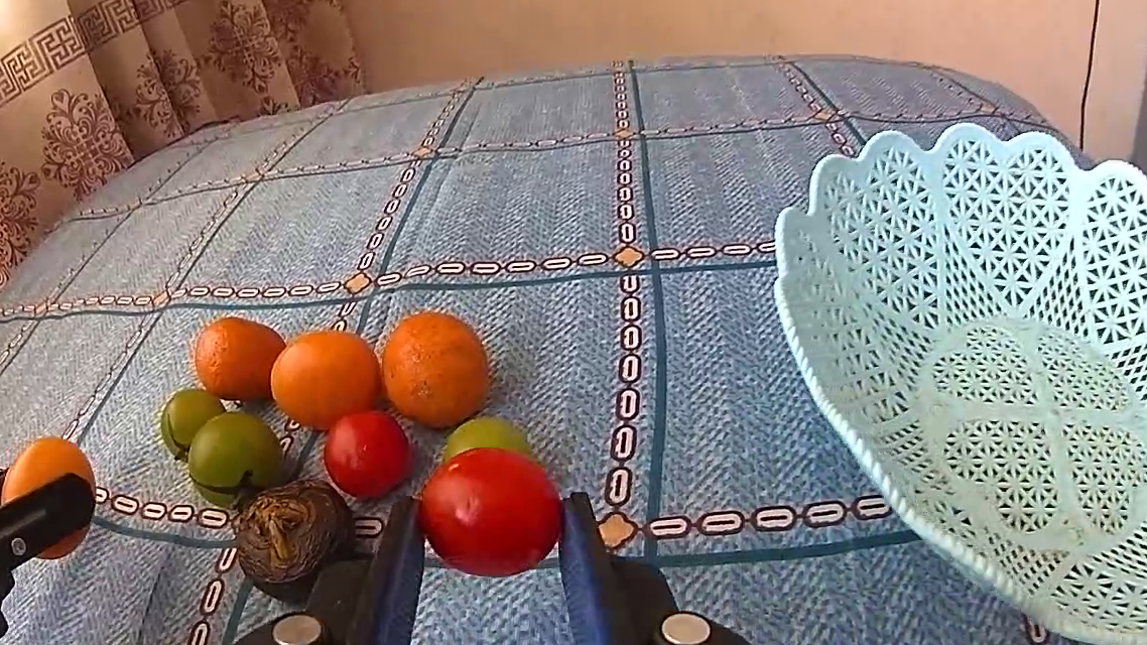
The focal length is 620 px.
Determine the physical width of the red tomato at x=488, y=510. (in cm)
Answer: 2.7 centimeters or so.
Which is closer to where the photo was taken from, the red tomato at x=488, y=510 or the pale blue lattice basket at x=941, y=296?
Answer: The red tomato, it seems.
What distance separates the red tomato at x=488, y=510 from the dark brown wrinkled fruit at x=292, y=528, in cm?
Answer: About 9.0 centimeters, straight-line.
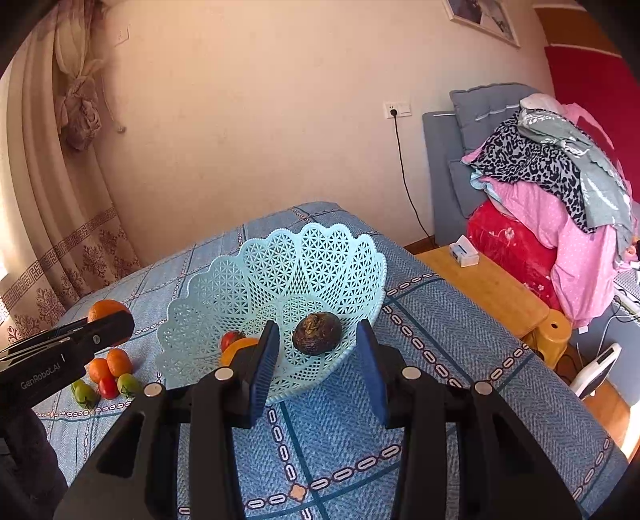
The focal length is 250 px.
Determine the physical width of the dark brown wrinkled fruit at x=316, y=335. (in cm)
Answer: 3.9 centimeters or so.
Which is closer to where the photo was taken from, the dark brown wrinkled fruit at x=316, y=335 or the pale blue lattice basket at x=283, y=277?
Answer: The dark brown wrinkled fruit, it seems.
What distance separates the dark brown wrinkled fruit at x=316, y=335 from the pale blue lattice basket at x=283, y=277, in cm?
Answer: About 12.0 centimeters, straight-line.
